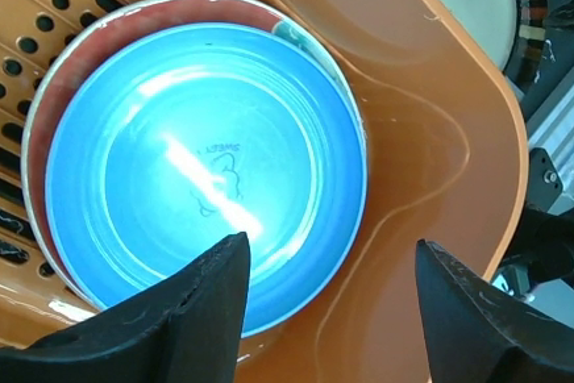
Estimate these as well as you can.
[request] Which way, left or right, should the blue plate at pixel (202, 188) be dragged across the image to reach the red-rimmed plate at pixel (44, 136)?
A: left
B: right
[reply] A
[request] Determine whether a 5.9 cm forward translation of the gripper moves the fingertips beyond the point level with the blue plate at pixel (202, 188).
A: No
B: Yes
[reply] A
